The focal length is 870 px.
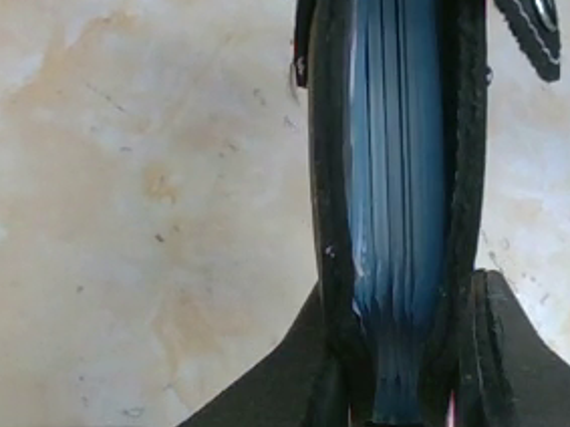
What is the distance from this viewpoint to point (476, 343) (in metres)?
0.116

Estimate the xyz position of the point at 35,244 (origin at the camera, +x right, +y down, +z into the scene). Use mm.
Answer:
(-74, 9, 277)

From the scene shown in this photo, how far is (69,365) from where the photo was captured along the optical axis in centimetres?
26.7

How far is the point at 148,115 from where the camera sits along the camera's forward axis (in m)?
0.298

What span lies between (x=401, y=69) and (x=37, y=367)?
19.0cm

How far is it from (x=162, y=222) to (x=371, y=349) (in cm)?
18.5

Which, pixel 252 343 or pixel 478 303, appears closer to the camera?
pixel 478 303

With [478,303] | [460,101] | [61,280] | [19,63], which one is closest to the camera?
[460,101]

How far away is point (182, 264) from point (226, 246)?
0.015m

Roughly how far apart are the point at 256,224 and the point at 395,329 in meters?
0.186

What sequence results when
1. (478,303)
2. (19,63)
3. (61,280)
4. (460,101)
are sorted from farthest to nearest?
1. (19,63)
2. (61,280)
3. (478,303)
4. (460,101)

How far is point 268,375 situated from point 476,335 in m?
0.033

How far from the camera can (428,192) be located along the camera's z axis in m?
0.108

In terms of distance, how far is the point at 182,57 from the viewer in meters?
0.307

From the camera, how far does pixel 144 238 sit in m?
0.284

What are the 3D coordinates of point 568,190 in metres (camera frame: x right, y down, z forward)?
(0.109, -0.009, 0.322)

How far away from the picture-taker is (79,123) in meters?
0.292

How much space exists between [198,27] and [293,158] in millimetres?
58

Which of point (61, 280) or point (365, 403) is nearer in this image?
point (365, 403)

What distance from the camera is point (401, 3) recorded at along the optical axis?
107mm

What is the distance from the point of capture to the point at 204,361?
0.902ft

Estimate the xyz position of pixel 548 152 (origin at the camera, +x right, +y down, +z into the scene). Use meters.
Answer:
(0.102, -0.024, 0.325)
